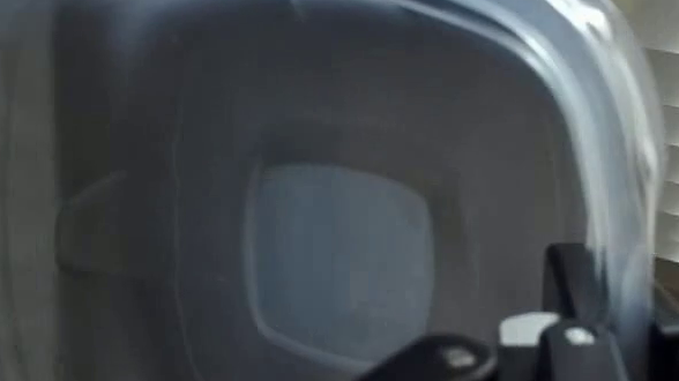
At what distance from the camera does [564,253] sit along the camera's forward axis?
0.509 feet

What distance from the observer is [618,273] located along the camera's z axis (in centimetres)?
14.6

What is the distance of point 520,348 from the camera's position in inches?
5.17

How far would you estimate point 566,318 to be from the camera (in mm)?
135

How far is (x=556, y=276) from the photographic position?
0.149 m
